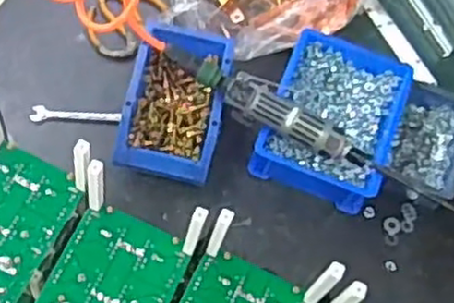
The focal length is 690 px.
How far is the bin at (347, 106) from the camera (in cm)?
84.8
